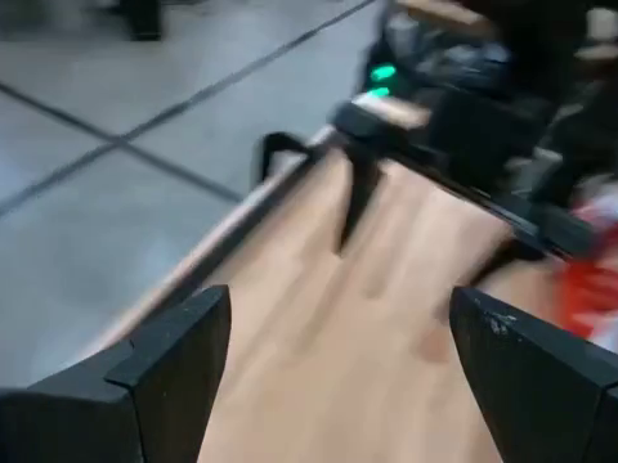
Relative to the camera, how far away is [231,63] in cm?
299.5

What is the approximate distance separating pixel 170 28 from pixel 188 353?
12.332 ft

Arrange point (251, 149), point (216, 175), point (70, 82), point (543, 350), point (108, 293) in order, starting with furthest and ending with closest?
1. point (70, 82)
2. point (251, 149)
3. point (216, 175)
4. point (108, 293)
5. point (543, 350)

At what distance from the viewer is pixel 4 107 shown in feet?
7.306

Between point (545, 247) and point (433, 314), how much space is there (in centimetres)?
26.9

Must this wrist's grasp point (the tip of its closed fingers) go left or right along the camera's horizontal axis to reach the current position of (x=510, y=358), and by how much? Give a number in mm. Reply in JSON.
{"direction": "right", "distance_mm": 30}

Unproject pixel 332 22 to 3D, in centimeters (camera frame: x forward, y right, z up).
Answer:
(392.6, 22.4, 197.0)

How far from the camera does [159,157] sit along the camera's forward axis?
2.091 metres

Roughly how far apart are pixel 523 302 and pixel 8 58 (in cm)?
324.3

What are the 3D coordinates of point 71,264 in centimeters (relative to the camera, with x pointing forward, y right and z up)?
(153.6, -88.3, -12.2)

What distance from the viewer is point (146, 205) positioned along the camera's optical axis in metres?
1.826

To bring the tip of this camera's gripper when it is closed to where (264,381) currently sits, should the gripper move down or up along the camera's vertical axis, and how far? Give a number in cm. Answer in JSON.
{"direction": "down", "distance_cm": 12.8}

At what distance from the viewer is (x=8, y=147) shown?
6.513ft

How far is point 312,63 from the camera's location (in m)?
3.171

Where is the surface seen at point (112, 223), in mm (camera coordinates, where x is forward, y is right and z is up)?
(1720, -814, 34)

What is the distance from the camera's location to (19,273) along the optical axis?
58.08 inches

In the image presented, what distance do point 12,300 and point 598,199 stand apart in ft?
5.384

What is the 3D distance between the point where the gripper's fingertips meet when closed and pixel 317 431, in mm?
319

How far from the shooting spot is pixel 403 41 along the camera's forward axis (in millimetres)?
2140

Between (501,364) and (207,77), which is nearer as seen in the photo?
(501,364)

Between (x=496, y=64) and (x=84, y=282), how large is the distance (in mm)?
1566

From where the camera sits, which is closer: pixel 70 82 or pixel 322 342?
pixel 322 342

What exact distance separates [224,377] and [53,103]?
8.162ft

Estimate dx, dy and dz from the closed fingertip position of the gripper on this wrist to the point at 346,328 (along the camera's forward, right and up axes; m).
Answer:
(0.358, 0.033, -0.089)

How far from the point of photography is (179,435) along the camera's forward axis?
73 millimetres

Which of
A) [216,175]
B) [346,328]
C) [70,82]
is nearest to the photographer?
[346,328]
